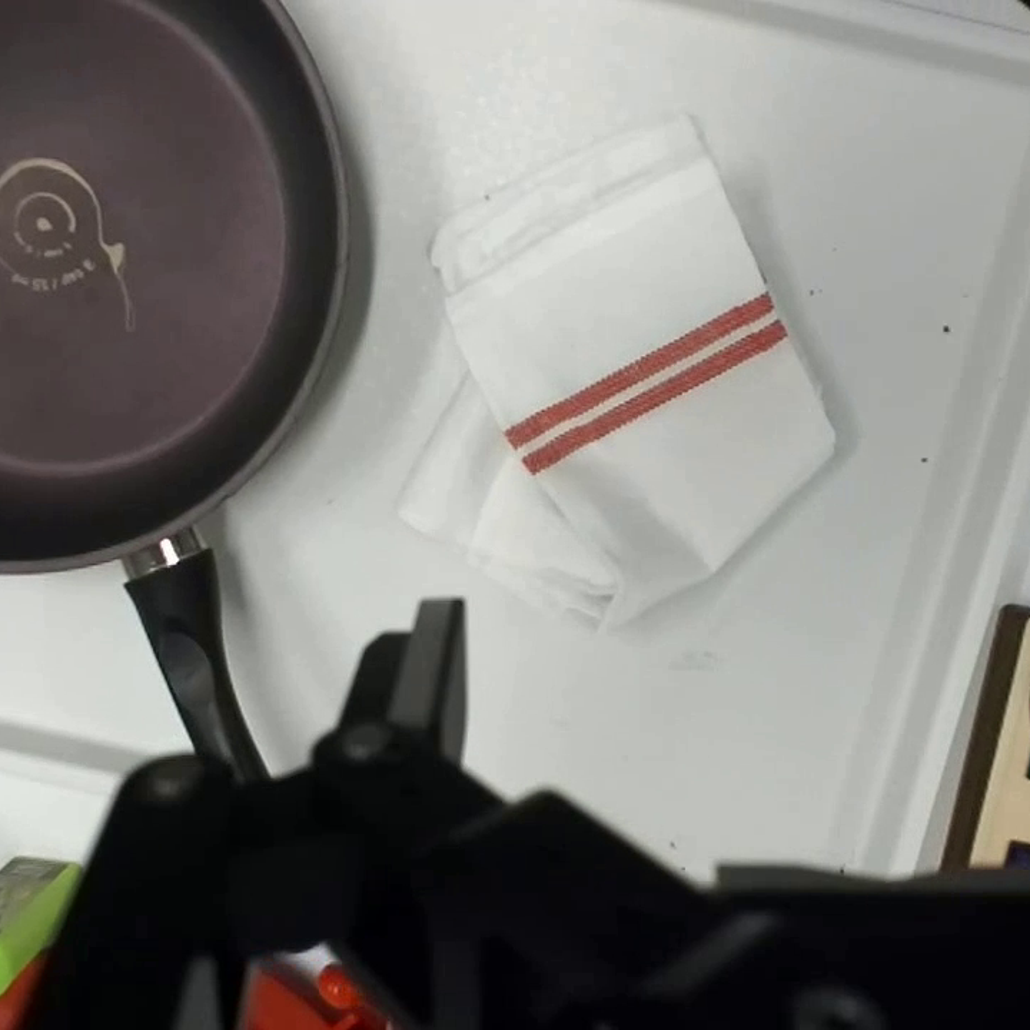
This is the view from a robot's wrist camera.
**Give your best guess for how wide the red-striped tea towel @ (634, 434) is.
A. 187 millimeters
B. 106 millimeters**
A.

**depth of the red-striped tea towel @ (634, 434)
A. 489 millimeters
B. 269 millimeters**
A.

